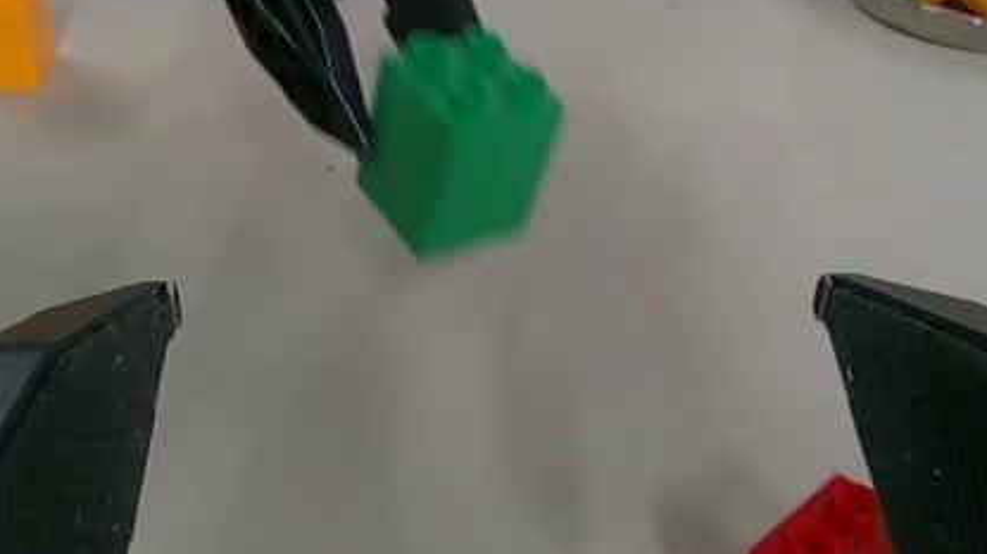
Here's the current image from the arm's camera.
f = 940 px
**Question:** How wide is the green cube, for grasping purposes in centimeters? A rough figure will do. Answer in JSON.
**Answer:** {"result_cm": 4}

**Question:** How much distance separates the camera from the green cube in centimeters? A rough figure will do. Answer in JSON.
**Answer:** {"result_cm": 20}

